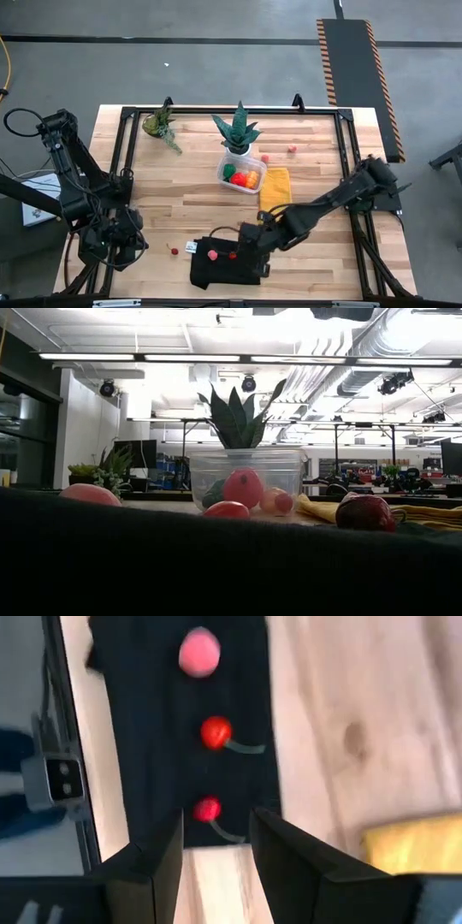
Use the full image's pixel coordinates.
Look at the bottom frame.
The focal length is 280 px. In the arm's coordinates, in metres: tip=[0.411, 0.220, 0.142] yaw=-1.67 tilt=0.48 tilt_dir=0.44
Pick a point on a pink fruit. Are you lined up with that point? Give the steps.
Pink fruit: pixel (198, 652)
Spot straight below the gripper: (247, 800)
Error right in the picture ~ -0.035 m
Error up in the picture ~ 0.122 m
Picture right, in the arm's axes = (cos(yaw), sin(yaw)) = (cos(-1.67), sin(-1.67)) = (-0.099, -0.995)
Picture up, in the arm's axes = (-sin(yaw), cos(yaw)) = (0.995, -0.099)
Move = error right * picture right + error up * picture up = -0.035 * (-0.099, -0.995) + 0.122 * (0.995, -0.099) = (0.125, 0.023) m
Goal = tip + move = (0.411, 0.220) + (0.125, 0.023) = (0.536, 0.243) m
Distance to move = sqrt(0.125**2 + 0.023**2) = 0.127 m
Lined up (within 0.02 m)? 0.127 >= 0.02, so no
